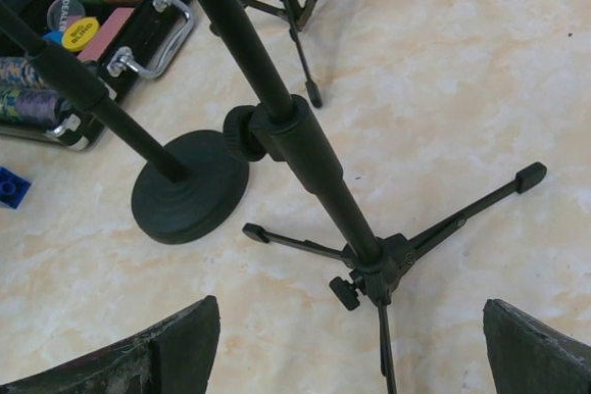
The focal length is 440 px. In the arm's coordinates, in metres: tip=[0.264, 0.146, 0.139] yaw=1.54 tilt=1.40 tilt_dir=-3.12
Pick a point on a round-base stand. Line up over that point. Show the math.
Round-base stand: pixel (188, 184)
Where the gripper would land: (422, 390)
Error right in the image: about -0.177 m
Error up in the image: about 0.171 m
Image right, in the arm's axes = (cos(yaw), sin(yaw)) = (cos(1.54), sin(1.54)) = (0.031, 1.000)
Image up, in the arm's axes = (-sin(yaw), cos(yaw)) = (-1.000, 0.031)
Move = error right * image right + error up * image up = -0.177 * (0.031, 1.000) + 0.171 * (-1.000, 0.031) = (-0.176, -0.172) m
Goal = tip + move = (0.264, 0.146) + (-0.176, -0.172) = (0.088, -0.026) m
Length of the move = sqrt((-0.176)^2 + (-0.172)^2) = 0.246 m
Lined up before moving (within 0.02 m)? 0.246 >= 0.02, so no
